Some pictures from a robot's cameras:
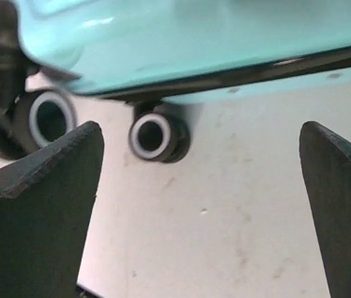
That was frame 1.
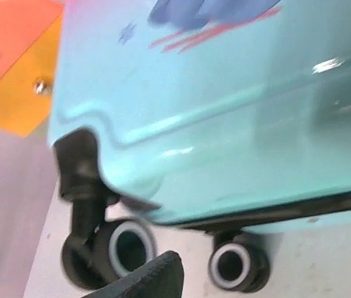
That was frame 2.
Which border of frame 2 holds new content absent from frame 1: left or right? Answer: left
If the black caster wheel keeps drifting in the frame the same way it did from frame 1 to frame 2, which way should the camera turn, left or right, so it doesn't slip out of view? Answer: right
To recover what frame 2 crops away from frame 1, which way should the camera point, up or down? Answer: down
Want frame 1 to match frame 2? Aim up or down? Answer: up
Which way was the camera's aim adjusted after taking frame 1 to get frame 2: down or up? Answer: up
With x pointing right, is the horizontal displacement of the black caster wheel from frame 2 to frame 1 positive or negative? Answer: negative
